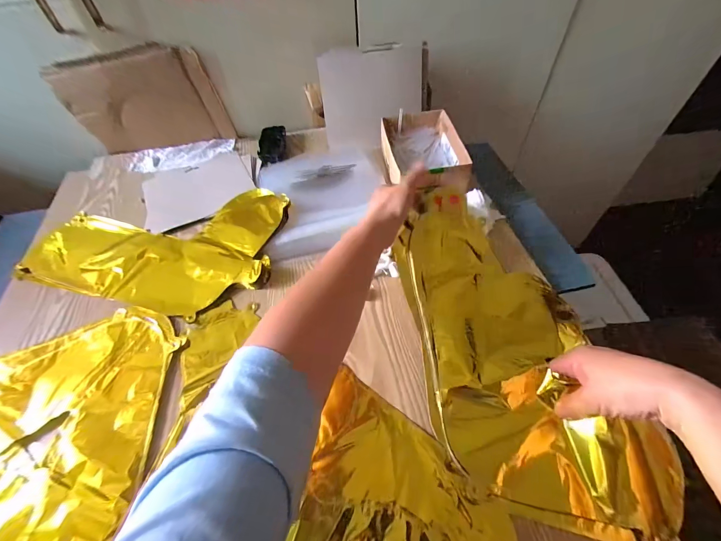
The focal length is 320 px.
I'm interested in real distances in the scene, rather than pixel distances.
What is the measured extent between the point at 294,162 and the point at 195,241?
0.274m

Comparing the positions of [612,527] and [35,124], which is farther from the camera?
[35,124]

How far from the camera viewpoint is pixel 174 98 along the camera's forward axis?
26.54 inches

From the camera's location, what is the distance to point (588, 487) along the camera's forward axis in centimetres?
30.7

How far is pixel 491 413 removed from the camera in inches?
13.76

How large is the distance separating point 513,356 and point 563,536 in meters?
0.165

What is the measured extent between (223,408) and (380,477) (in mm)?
206

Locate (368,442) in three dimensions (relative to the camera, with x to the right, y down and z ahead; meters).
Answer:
(0.009, 0.188, 0.350)

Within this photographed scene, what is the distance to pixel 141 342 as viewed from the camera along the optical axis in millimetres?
430

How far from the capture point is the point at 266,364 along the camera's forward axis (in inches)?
9.04

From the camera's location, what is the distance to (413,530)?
305 millimetres

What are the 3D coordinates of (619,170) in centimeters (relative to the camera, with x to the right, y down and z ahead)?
(75.5, -29.0, 93.4)

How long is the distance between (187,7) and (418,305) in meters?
0.668

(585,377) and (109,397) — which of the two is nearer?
(585,377)

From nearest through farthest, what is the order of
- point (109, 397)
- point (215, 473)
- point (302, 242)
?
point (215, 473) → point (109, 397) → point (302, 242)

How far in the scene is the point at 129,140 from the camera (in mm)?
704

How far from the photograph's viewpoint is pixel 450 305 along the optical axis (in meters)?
0.431

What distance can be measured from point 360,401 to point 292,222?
30.8 cm

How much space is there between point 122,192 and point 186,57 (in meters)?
0.296

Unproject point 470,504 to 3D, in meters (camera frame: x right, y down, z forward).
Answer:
(0.107, 0.226, 0.310)

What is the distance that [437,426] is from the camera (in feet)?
1.148

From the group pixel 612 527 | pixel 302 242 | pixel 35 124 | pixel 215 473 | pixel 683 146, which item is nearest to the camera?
pixel 215 473

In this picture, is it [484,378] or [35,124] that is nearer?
[484,378]
